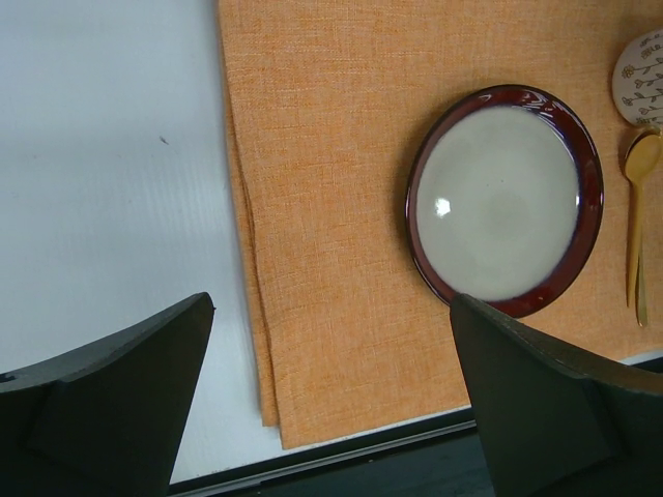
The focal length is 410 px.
The off-center distance of the yellow spoon seen at (645, 152) from the gripper centerline is 305 mm right.
The side of the gripper that the plate seen at (505, 201) is on is the right.
The along-axis distance from the fingertips to the orange cloth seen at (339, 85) works out to 211 mm.
For the fingers to line up with the orange cloth, the hand should shift 5 mm right.
Only counting the approach direction, the yellow spoon seen at (645, 152) is forward of the fingertip plane by 245 mm.
